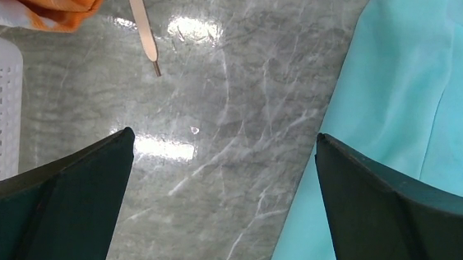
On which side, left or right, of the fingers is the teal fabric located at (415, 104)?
Right.

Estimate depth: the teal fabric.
279 mm.

